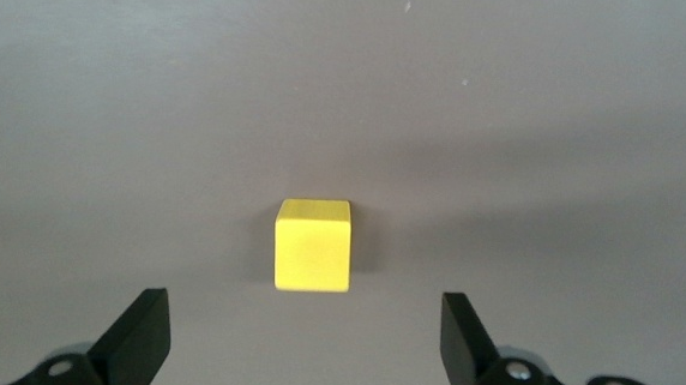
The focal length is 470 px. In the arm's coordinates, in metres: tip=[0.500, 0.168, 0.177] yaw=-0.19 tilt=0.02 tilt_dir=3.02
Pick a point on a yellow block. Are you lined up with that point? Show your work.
Yellow block: at (311, 226)
Where the gripper would land: (327, 187)
Offset right in the image ~ -0.010 m
Offset up in the image ~ -0.014 m
Image right, in the arm's axes = (cos(yaw), sin(yaw)) = (cos(-0.19), sin(-0.19)) = (0.982, -0.189)
Image up, in the arm's axes = (-sin(yaw), cos(yaw)) = (0.189, 0.982)
Move = offset right * image right + offset up * image up = -0.010 * (0.982, -0.189) + (-0.014) * (0.189, 0.982) = (-0.012, -0.012) m
New position = tip + move = (0.500, 0.168) + (-0.012, -0.012) = (0.488, 0.156) m
Distance to move = sqrt((-0.012)**2 + (-0.012)**2) = 0.017 m
Lined up (within 0.02 m)? 0.017 < 0.02, so yes
